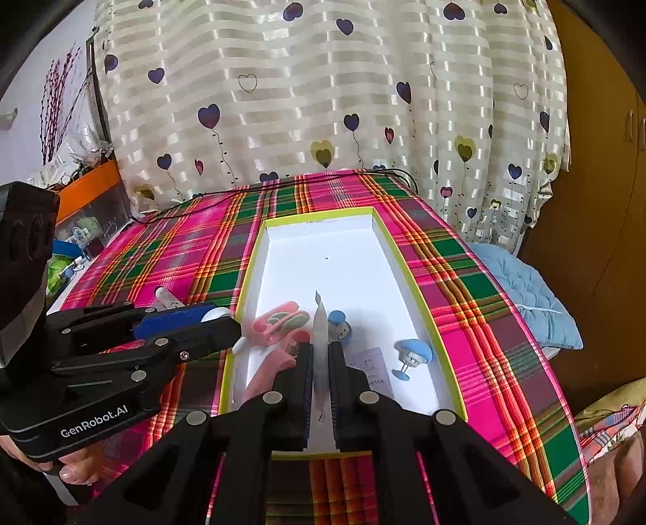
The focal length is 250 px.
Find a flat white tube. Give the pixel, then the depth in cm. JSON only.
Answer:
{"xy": [321, 331], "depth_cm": 13.9}

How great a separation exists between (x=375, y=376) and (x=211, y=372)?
0.140 m

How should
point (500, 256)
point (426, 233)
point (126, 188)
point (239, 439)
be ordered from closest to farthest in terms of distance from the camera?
1. point (239, 439)
2. point (426, 233)
3. point (126, 188)
4. point (500, 256)

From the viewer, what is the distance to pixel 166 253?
0.373m

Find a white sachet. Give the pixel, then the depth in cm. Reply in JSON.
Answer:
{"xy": [373, 369], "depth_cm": 17.0}

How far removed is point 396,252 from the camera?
242 mm

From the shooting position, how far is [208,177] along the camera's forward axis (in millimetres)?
585

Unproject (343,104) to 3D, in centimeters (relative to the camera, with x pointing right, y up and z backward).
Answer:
(5.5, 43.1, -47.9)

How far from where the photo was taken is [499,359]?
0.164 metres

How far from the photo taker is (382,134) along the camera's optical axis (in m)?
0.551

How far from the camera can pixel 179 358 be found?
0.108 metres

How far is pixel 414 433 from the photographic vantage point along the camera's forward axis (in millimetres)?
66

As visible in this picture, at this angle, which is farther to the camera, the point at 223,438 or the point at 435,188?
the point at 435,188

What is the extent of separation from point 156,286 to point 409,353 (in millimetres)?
304

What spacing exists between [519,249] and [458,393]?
3.456 ft

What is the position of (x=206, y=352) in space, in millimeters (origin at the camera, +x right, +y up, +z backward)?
(-63, -38, -123)

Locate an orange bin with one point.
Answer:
(89, 190)

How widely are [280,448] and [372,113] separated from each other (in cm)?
67.1

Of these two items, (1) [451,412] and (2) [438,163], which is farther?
(2) [438,163]

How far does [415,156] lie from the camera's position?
582mm
